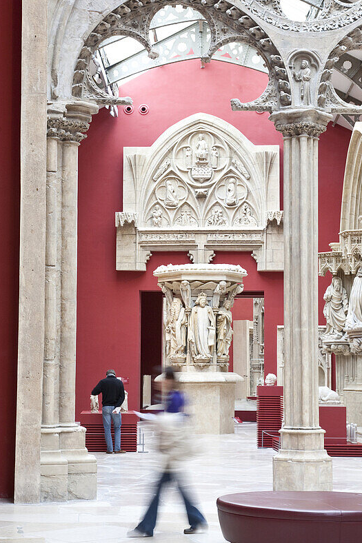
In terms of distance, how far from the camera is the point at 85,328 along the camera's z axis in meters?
21.9

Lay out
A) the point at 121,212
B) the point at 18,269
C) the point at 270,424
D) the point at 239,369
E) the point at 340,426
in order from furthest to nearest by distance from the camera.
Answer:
the point at 239,369 → the point at 121,212 → the point at 270,424 → the point at 340,426 → the point at 18,269

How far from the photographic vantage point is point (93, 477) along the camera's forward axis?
8.71 metres

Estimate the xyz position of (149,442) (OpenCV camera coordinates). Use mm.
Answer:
(-557, 3073, 16421)

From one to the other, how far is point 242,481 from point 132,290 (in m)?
12.1

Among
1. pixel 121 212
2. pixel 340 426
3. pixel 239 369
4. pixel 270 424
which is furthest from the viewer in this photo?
pixel 239 369

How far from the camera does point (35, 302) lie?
8.44 metres

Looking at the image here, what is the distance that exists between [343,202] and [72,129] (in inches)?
468

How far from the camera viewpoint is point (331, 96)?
9582 mm

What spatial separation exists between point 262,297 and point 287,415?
1473cm

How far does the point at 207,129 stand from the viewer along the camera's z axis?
22.1 m

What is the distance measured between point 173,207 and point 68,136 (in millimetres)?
12936

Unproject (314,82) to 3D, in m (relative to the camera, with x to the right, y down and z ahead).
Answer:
(1.38, -1.96, 9.46)

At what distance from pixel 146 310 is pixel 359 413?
43.1 ft

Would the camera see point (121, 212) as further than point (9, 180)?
Yes

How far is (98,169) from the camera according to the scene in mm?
22386

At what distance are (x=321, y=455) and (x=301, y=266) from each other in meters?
1.87

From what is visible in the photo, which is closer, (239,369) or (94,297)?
(94,297)

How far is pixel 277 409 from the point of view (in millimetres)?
16176

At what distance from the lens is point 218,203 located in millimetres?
21902

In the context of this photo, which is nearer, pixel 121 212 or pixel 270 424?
pixel 270 424

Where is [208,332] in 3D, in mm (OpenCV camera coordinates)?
(503, 1114, 16711)

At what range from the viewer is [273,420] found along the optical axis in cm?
1611
